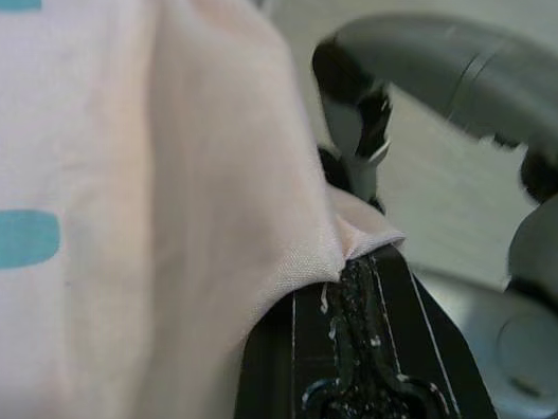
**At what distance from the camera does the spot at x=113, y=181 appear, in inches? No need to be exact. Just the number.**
5

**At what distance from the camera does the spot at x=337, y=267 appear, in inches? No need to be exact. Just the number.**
3

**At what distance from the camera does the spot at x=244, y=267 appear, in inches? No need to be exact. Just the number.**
3

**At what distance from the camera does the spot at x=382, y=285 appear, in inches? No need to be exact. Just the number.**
3

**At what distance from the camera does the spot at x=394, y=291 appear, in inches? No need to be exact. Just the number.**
3

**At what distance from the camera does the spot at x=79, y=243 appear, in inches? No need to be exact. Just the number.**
5

